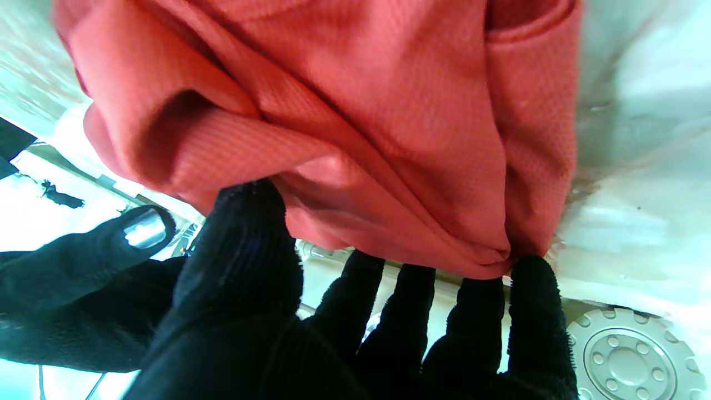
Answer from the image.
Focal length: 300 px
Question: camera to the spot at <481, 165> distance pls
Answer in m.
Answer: The depth is 0.077 meters.

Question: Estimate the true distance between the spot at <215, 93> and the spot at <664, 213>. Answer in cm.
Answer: It comes to 12.7 centimeters.

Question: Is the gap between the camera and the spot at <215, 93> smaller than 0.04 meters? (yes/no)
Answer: No.

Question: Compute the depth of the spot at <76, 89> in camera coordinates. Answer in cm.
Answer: Roughly 21.6 centimeters from the viewpoint.

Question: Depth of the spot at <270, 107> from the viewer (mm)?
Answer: Roughly 68 millimeters.

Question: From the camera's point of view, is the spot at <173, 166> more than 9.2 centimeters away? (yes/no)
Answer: No.

